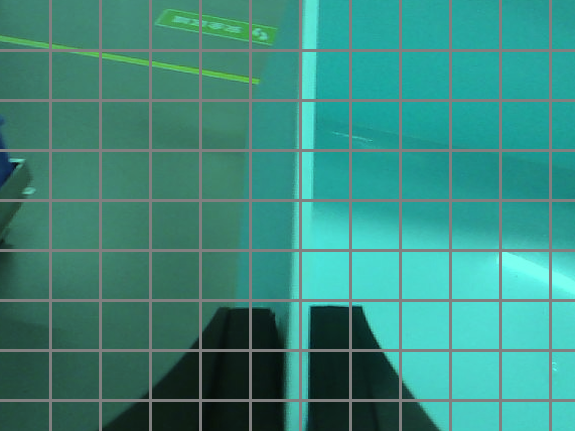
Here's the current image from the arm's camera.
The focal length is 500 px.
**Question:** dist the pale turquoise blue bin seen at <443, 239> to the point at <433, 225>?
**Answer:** About 0.8 centimeters.

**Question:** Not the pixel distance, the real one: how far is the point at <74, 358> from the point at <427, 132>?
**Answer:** About 119.5 centimeters.

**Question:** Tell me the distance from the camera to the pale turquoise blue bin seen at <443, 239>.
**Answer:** About 23.9 centimeters.

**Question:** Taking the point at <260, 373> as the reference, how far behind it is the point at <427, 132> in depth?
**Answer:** About 18.3 centimeters.

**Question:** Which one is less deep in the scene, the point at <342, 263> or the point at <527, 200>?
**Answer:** The point at <342, 263>.

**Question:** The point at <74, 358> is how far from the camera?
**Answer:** About 123.1 centimeters.

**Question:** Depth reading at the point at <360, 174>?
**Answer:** About 24.4 centimeters.

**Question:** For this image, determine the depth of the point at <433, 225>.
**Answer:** About 24.1 centimeters.

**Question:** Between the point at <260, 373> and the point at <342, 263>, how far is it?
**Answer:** About 13.7 centimeters.

